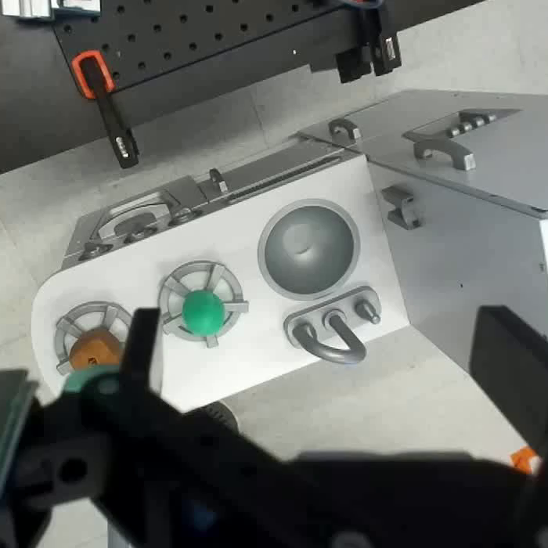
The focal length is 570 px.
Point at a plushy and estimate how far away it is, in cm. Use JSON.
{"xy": [204, 312], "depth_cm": 85.7}
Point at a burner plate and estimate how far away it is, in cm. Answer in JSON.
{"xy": [236, 306], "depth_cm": 89.5}
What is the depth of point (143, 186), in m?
1.263
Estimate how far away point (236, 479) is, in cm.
8.1
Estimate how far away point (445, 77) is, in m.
1.279
